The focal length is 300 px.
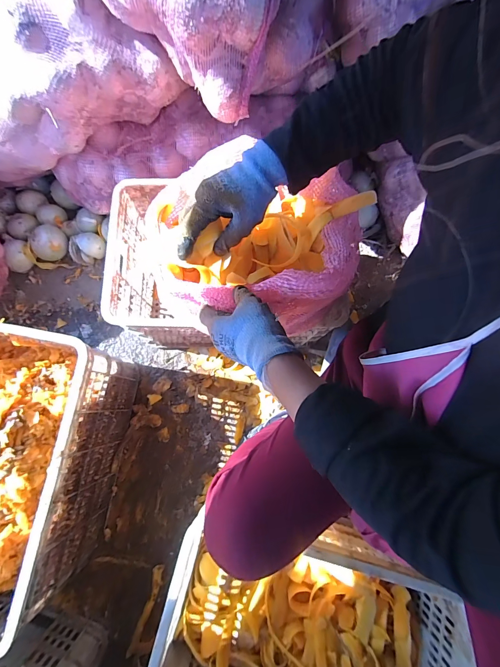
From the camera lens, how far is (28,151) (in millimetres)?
675

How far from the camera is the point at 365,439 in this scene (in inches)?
10.04

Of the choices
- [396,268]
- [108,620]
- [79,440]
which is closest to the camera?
[79,440]

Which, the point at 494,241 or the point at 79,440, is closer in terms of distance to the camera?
the point at 494,241

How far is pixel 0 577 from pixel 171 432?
39.5 centimetres

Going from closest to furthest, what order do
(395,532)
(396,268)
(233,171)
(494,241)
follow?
1. (395,532)
2. (494,241)
3. (233,171)
4. (396,268)

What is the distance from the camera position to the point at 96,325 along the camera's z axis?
873 mm

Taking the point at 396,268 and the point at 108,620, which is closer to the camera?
the point at 108,620

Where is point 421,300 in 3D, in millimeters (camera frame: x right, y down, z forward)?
(168, -32, 292)

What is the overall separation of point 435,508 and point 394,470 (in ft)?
0.11

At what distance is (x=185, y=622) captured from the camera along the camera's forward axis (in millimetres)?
624

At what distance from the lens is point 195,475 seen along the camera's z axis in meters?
0.78

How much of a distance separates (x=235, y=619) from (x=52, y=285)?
967mm

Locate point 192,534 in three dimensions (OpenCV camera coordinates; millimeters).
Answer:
(-103, 360, 536)

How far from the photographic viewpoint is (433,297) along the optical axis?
0.28m

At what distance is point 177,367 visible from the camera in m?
0.84

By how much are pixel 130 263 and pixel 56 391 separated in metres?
0.33

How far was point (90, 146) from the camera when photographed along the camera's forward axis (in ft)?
2.32

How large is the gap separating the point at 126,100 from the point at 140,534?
0.99m

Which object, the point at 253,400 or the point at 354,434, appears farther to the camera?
the point at 253,400

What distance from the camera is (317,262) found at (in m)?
0.47

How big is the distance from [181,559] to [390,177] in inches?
39.46

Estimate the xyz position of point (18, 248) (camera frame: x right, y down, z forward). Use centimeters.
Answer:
(-65.0, -23.8, 83.8)
